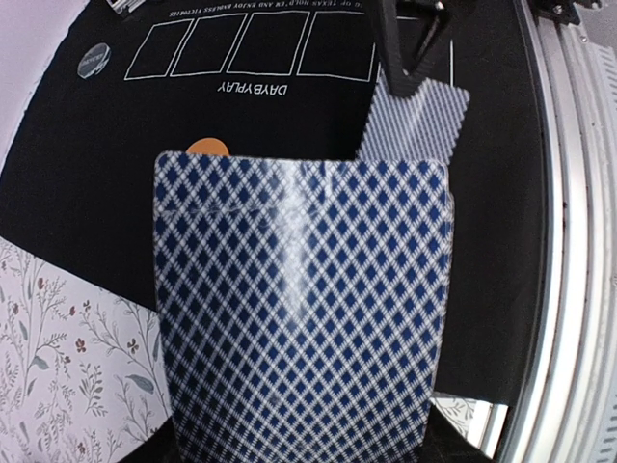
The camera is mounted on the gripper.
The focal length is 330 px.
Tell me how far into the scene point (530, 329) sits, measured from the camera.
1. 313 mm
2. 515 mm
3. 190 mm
3. 190 mm

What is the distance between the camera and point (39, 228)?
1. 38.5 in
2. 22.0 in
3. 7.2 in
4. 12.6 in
4. 12.6 in

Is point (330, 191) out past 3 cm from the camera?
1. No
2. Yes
2. Yes

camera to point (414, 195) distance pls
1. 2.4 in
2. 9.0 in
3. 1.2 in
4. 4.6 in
1. 2.4 in

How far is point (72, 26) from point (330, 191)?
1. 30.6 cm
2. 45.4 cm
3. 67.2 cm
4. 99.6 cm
3. 67.2 cm

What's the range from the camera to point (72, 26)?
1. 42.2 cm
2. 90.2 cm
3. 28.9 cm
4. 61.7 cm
1. 42.2 cm

